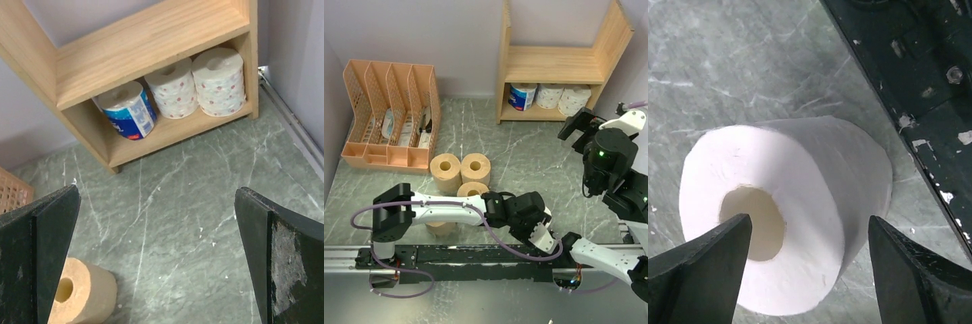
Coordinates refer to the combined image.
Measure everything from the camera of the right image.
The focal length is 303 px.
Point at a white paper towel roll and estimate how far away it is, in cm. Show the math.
Position in the image: (783, 209)
Endpoints: (698, 141), (854, 256)
Apparent size = √((854 − 698)² + (256 − 141)²) = 194 px
Physical size ≈ 10.0 cm
Distance from the camera = focal length × physical size / apparent size = 303 × 10.0 / 194 = 15.6 cm
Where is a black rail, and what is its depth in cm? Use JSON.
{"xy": [961, 99], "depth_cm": 19.0}
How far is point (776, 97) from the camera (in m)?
0.25
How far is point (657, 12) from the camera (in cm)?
27.7
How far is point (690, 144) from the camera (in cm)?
29.7
